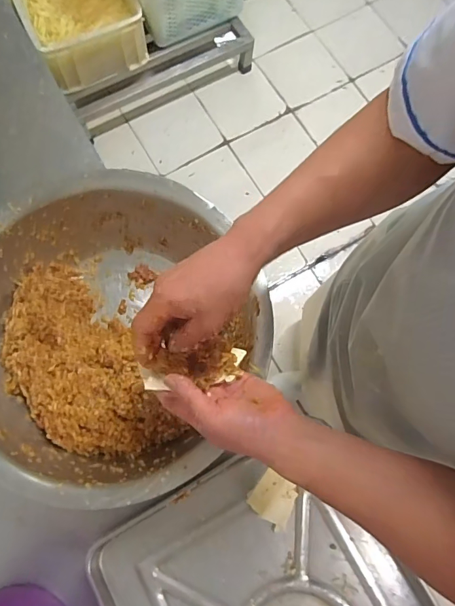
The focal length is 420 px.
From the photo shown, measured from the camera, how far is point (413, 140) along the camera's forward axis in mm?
371

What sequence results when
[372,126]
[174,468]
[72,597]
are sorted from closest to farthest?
[372,126] < [174,468] < [72,597]

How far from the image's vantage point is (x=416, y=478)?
0.40 metres

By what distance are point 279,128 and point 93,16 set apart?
0.77 meters

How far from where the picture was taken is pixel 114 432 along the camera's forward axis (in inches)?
23.74

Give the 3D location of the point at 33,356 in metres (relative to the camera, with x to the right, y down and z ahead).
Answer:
(-0.302, 0.083, 0.635)

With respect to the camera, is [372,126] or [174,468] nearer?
[372,126]

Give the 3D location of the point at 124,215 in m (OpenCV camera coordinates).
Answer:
(-0.176, -0.146, 0.693)

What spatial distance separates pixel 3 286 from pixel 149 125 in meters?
1.20

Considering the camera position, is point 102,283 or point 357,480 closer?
point 357,480

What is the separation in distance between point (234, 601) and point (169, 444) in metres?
0.25

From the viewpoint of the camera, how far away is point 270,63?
173.9 centimetres

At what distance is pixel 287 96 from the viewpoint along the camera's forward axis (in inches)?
67.07

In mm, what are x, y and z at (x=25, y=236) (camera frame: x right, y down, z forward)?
(-323, -106, 650)

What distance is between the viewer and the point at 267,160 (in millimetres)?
1642

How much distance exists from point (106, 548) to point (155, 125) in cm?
151.3

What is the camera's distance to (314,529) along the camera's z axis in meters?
0.66

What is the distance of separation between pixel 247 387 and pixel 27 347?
0.38m

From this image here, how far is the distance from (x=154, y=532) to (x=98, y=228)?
489 mm

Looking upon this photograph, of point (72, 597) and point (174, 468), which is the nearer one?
point (174, 468)

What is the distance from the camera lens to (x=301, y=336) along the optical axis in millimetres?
1456

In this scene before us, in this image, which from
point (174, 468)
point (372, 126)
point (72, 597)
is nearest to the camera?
point (372, 126)

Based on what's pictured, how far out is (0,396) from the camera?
627 millimetres
